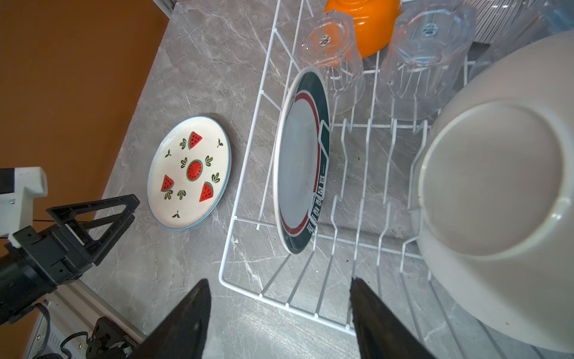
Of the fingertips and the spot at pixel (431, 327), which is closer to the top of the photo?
The fingertips
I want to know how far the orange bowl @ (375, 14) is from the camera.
About 0.259 m
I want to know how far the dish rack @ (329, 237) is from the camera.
About 0.273 m
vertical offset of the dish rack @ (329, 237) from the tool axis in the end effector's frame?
Down 0.107 m
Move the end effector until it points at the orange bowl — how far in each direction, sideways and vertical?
Right 0.127 m; up 0.143 m
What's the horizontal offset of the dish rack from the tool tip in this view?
Right 0.070 m
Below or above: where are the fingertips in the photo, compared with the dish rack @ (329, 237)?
Below
